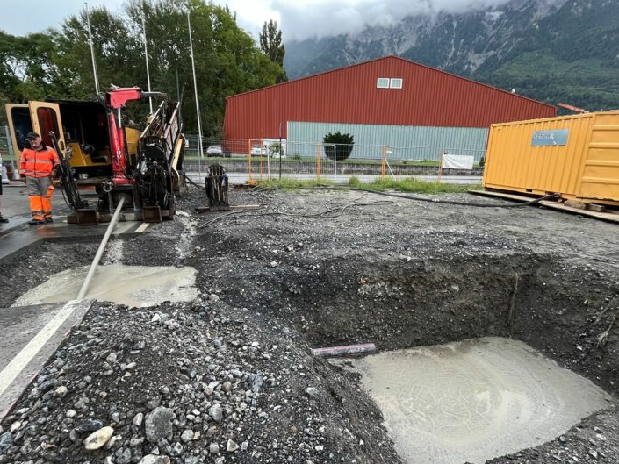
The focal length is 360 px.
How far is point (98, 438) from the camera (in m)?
1.98
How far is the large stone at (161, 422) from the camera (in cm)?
210.7
